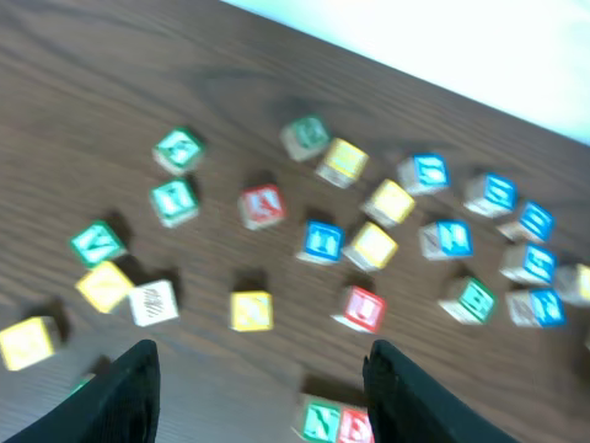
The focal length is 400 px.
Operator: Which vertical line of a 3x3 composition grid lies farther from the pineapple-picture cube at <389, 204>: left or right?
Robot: left
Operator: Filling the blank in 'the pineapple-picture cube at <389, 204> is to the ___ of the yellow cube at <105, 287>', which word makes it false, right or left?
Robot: left
